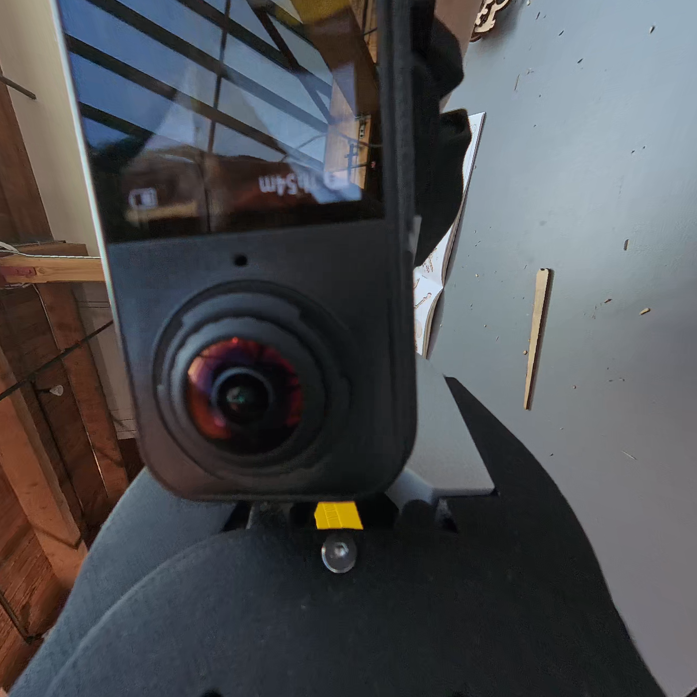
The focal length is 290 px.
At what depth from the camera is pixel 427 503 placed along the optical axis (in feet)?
0.21

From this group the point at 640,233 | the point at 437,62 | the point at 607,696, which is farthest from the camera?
the point at 640,233

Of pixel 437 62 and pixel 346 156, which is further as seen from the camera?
pixel 437 62

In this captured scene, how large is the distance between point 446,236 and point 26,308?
4.66 metres

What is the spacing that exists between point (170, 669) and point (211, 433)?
0.03 meters

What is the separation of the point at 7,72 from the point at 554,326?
4.93 metres

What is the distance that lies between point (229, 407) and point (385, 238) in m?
0.04

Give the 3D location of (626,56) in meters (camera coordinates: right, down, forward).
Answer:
(0.147, -0.154, 0.154)

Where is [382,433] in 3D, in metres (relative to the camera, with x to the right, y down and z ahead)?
(0.006, 0.014, 0.049)

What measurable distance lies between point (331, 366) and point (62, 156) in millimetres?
4699

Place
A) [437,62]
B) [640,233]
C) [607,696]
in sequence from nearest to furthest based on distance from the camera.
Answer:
[607,696], [437,62], [640,233]

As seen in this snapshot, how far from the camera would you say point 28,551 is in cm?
314.1

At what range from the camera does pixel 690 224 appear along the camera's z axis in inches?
5.33

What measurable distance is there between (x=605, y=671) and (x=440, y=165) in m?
0.11

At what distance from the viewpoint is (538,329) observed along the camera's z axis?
0.695 feet

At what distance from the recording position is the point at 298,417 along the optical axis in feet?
0.16

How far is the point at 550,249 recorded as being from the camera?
0.20 m

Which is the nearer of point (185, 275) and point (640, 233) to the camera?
point (185, 275)

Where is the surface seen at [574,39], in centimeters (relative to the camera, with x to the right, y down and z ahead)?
(13.7, -18.7, 17.7)

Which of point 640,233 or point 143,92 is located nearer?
point 143,92

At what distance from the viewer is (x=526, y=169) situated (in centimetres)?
21.5

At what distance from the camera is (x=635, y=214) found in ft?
0.51

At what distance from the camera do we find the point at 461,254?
0.29 metres
